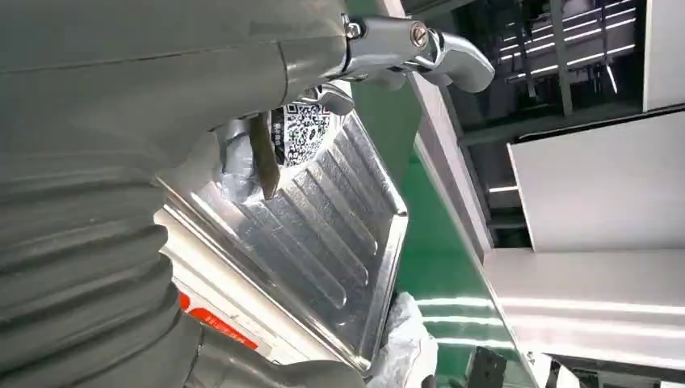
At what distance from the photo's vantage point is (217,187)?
214 millimetres

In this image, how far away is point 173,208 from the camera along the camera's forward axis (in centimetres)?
18.6

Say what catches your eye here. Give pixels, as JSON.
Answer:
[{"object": "QR label", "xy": [299, 129]}]

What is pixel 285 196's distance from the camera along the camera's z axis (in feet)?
0.870
